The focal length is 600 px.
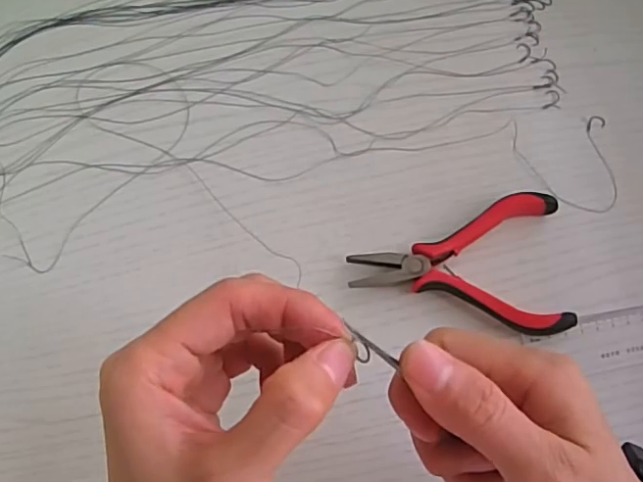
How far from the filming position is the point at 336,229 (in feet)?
1.066

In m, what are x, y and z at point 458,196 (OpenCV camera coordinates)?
(0.075, -0.026, 0.328)

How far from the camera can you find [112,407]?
6.70 inches

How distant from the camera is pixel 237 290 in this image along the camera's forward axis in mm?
183

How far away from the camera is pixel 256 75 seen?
1.202 ft

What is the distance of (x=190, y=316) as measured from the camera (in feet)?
0.585

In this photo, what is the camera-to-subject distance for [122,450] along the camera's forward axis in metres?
0.168

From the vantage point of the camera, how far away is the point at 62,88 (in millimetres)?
375

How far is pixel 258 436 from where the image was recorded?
155mm

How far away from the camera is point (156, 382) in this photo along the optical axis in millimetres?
170
